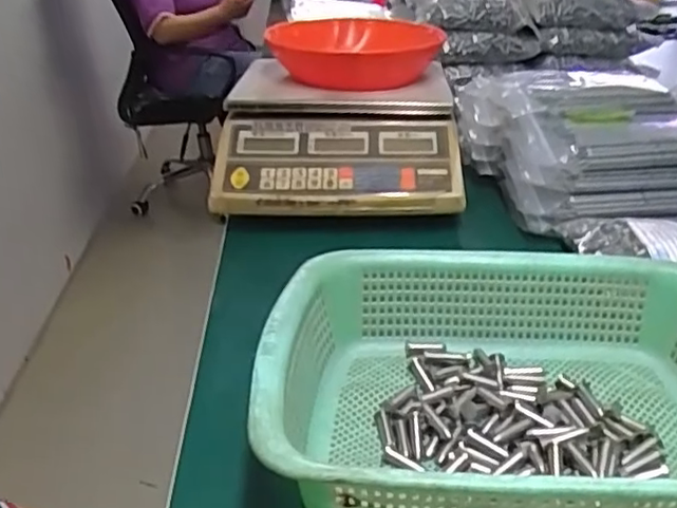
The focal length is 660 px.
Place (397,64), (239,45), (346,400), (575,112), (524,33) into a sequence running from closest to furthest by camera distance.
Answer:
(346,400) < (575,112) < (397,64) < (524,33) < (239,45)

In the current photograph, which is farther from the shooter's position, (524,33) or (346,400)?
(524,33)

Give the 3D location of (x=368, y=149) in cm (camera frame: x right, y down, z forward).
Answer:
(3.3, -11.1, 70.7)

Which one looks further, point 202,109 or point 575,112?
point 202,109

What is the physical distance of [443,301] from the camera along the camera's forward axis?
477 millimetres

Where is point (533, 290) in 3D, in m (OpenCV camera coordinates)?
(0.142, 0.027, 0.467)

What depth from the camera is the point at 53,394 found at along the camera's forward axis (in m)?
1.794

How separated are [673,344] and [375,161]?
1.155 feet

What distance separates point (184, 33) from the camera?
199.8cm

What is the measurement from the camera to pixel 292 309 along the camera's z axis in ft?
1.345

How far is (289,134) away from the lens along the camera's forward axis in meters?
0.702

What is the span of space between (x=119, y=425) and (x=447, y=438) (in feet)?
5.150

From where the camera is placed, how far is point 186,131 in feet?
7.468

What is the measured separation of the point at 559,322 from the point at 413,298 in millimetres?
111

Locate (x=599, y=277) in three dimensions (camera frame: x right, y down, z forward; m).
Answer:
(0.188, 0.017, 0.458)

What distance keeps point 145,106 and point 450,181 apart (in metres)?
1.684

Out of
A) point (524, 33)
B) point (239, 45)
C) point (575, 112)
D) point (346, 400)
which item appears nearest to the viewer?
point (346, 400)

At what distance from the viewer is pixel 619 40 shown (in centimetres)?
97.8

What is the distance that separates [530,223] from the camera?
64.9 centimetres

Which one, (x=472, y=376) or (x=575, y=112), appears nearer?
(x=472, y=376)

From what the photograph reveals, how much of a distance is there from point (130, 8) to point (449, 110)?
1.333 meters

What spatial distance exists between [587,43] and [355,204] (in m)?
0.542

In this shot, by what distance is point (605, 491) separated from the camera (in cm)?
27.3
